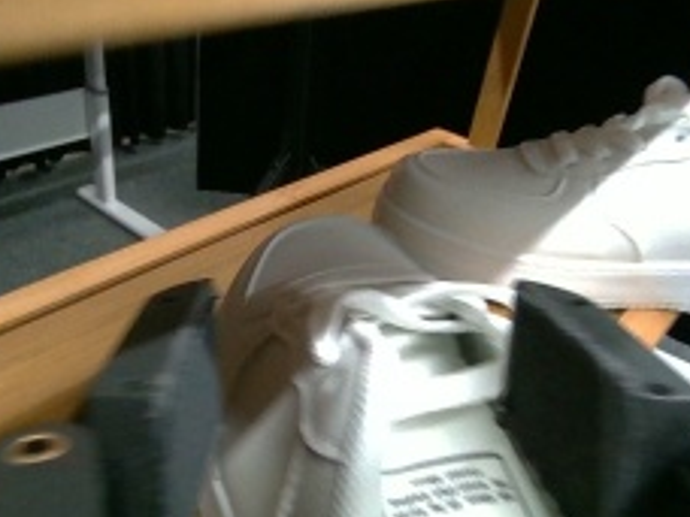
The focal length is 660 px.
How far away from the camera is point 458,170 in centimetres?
34.4

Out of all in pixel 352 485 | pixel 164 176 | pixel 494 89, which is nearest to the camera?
pixel 352 485

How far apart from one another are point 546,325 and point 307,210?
320 mm

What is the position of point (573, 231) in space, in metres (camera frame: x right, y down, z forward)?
(0.109, -0.013, 0.323)

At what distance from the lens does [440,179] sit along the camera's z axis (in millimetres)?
341

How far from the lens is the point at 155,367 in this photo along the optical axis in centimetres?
7.6

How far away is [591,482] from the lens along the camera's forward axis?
0.081 m

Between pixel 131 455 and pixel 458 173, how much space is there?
29.1 cm

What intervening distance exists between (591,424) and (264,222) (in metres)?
0.316

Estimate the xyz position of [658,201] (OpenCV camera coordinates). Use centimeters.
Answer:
(14.6, -2.7, 31.8)

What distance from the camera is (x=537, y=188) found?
33.2cm

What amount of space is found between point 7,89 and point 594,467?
1.999 meters

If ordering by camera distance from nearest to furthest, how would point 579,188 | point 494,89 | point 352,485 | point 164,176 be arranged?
point 352,485 < point 579,188 < point 494,89 < point 164,176

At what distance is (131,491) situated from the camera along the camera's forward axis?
0.236 feet

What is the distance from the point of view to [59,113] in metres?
1.827

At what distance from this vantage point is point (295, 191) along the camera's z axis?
0.420 meters

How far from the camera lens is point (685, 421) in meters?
0.075

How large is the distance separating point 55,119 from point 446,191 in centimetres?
176.5

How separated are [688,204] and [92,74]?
181.4cm

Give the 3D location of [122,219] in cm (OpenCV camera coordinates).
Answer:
(-68.3, -12.1, 198.4)

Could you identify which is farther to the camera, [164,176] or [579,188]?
[164,176]

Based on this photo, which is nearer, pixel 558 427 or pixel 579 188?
pixel 558 427
